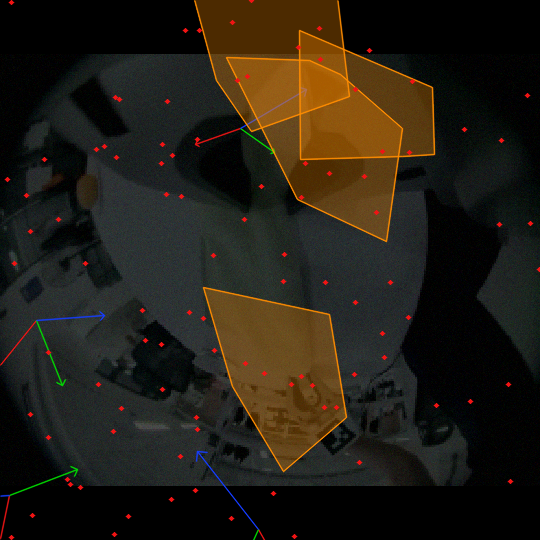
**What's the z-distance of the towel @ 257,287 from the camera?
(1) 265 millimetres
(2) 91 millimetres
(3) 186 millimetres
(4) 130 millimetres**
(4) 130 millimetres

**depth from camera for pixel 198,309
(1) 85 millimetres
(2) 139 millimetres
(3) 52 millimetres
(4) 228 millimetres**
(4) 228 millimetres

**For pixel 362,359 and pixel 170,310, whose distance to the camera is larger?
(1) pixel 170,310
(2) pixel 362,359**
(1) pixel 170,310

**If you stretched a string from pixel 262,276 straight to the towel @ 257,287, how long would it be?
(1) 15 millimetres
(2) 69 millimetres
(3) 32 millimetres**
(1) 15 millimetres

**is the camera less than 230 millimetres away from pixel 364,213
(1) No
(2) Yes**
(2) Yes

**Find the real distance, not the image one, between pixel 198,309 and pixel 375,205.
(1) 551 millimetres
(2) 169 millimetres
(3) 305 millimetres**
(3) 305 millimetres

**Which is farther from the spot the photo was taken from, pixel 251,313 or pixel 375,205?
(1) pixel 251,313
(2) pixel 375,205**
(1) pixel 251,313

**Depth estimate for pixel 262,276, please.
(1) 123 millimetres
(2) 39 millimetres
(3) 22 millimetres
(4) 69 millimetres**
(1) 123 millimetres

